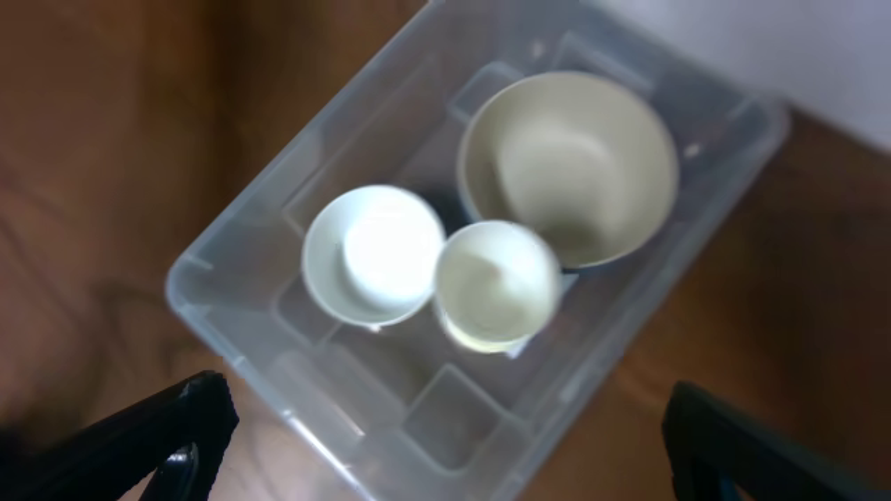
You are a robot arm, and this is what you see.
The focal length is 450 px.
The sideways and vertical offset from the gripper's axis to the container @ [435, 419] is 1cm left and 24cm down.
The along-axis distance from the fingertips to the container works out to 23cm.
Straight-line range from the fingertips to the white cup @ [499, 283]: 20cm.
